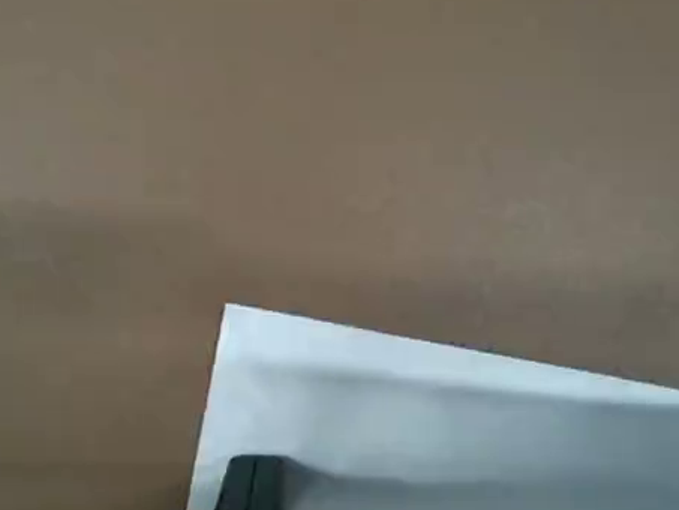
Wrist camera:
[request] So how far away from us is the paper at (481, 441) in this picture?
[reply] Roughly 16.0 centimeters
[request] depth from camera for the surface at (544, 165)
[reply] Roughly 16.6 centimeters
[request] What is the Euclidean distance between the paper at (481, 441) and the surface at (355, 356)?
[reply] Roughly 4.3 centimeters
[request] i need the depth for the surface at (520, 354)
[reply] Roughly 16.4 centimeters
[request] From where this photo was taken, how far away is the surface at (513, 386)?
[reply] Roughly 16.2 centimeters
